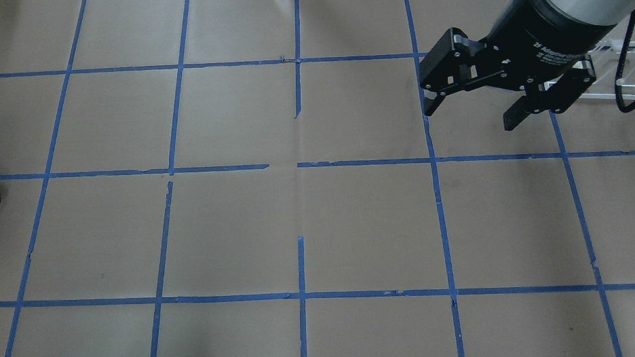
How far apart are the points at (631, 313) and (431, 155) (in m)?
0.396
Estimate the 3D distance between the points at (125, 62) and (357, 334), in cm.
71.3
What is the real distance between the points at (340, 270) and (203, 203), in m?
0.274
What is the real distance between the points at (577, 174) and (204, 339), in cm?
70.7
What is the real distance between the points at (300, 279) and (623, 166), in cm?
60.9
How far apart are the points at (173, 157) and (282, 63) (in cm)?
29.6
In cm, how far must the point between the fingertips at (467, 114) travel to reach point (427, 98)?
6.0
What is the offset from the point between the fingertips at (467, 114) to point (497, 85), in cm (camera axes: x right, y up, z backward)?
0.5, 2.0, 6.4
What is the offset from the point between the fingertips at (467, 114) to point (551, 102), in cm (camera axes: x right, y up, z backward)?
6.7, 0.6, 4.4
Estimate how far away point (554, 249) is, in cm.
79.5
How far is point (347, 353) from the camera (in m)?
0.743
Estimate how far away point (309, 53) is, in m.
0.987
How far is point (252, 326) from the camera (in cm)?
76.8
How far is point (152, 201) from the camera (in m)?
0.868
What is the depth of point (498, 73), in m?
0.422
